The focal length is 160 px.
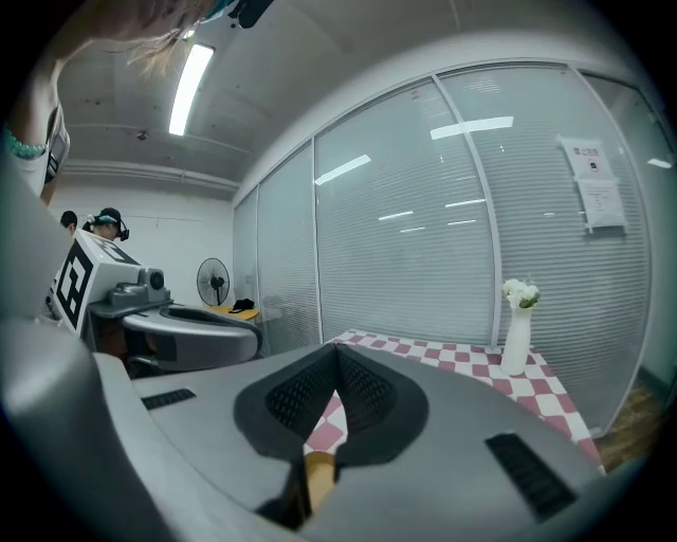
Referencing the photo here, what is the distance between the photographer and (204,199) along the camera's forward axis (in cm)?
224.7

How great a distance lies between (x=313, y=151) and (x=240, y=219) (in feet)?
5.809

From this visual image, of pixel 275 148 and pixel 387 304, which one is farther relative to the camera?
pixel 275 148

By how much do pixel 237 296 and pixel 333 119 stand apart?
2.794m

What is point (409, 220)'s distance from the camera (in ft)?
2.572

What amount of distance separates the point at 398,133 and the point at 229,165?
130.78 inches

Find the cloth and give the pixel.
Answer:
(480,359)

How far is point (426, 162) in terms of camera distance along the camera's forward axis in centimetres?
70.4

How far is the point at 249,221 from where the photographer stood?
2.055m

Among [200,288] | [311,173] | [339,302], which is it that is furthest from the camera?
[200,288]

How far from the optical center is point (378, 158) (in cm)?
87.7

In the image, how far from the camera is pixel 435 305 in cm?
70.7

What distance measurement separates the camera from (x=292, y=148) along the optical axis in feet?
4.631

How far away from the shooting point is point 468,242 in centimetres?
61.3

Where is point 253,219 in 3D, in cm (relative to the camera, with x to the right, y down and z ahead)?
(-116.6, -63.4, 196.7)

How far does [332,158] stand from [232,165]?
2.817 metres

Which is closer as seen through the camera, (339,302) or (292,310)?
(339,302)

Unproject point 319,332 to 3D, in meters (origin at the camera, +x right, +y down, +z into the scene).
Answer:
(-0.151, 0.519, 1.184)
